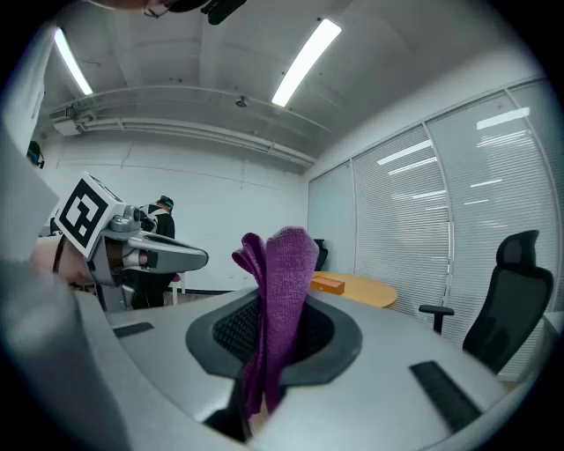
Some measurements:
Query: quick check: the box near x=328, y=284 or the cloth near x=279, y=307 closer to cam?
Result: The cloth
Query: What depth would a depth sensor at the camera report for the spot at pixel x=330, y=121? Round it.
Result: 2.3 metres
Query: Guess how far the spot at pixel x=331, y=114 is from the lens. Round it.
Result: 2.3 metres
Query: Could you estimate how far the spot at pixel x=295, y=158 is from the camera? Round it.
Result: 2.7 metres
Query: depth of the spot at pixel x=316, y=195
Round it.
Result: 2.6 metres
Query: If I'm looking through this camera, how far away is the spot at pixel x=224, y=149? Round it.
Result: 2.4 metres
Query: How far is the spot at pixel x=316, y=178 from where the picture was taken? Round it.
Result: 2.7 metres
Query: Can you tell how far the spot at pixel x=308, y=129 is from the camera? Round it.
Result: 2.7 metres
